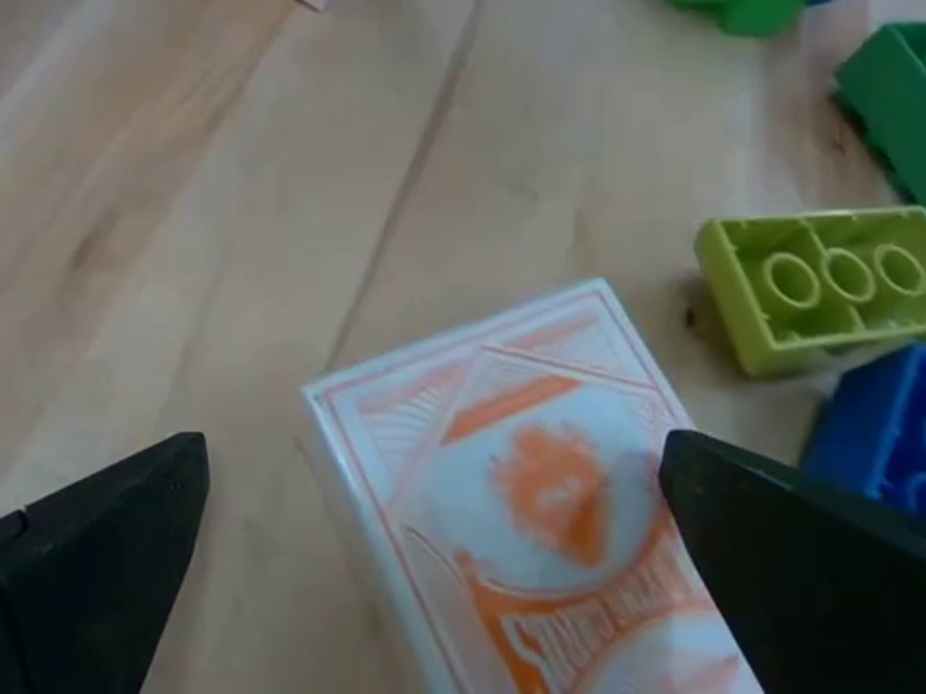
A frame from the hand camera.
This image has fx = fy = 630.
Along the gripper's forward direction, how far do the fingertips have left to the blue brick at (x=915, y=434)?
Moving straight along its axis, the tool tip reaches the level of the blue brick at (x=915, y=434) after 1.6 cm.
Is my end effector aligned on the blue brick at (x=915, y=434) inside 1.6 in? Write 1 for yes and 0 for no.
0
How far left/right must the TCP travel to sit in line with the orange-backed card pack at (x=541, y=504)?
Lining my fingers up with the orange-backed card pack at (x=541, y=504) takes a sideways move of 1.6 cm to the right.
